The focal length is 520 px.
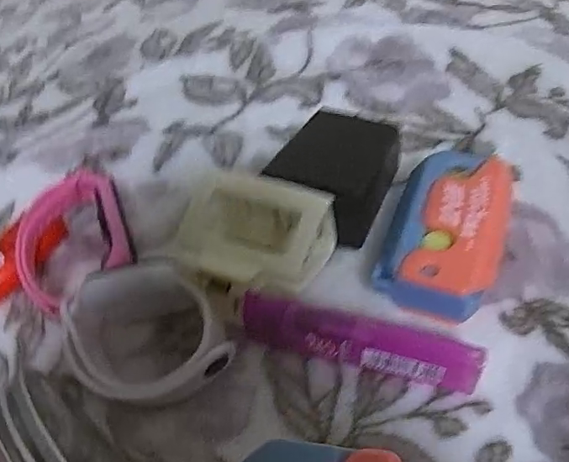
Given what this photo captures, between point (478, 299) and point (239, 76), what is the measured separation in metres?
0.195

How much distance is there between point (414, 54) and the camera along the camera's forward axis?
0.925 ft

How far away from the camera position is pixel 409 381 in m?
0.165

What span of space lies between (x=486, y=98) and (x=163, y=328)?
198 mm

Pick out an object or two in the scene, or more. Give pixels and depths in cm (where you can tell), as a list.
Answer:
- grey band (143,343)
- cream clip (255,225): 18.8 cm
- black box (339,160): 19.7 cm
- purple tube (361,343): 16.0 cm
- floral blanket (204,41): 33.8 cm

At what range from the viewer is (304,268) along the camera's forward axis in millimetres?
179

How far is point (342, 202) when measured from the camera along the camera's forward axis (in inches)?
7.39

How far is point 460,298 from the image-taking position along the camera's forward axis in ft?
0.539

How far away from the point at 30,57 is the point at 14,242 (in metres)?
0.259

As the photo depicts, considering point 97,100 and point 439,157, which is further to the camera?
point 97,100

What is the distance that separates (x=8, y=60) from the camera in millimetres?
406

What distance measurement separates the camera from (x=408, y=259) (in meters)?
0.174

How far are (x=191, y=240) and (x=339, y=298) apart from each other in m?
0.059

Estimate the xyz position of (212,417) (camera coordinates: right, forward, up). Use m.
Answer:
(-0.025, 0.166, -0.062)

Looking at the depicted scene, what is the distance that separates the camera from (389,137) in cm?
20.6

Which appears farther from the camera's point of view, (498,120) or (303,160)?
(498,120)

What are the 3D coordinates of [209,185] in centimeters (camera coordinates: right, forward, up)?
(-2.8, 19.8, 1.8)

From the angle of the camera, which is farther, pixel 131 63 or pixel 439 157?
pixel 131 63
